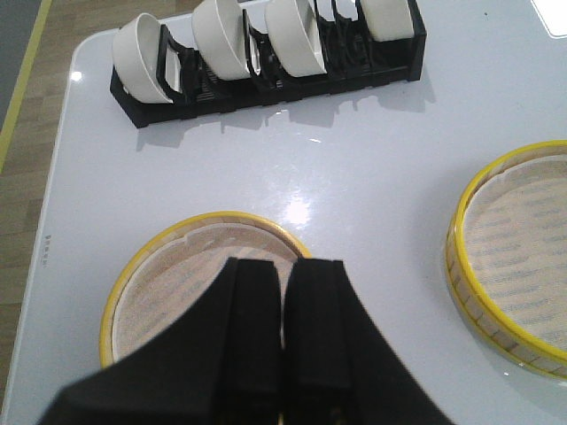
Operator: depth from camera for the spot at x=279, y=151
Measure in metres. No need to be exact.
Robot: Around 0.57 m.
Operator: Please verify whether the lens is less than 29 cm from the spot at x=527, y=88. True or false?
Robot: false
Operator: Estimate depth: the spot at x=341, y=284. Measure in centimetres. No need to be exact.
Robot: About 10 cm.
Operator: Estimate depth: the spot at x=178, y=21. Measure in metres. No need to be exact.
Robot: Its depth is about 0.72 m.
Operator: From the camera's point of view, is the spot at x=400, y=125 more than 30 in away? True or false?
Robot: false
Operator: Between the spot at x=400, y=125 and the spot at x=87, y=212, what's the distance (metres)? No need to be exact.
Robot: Approximately 0.42 m.
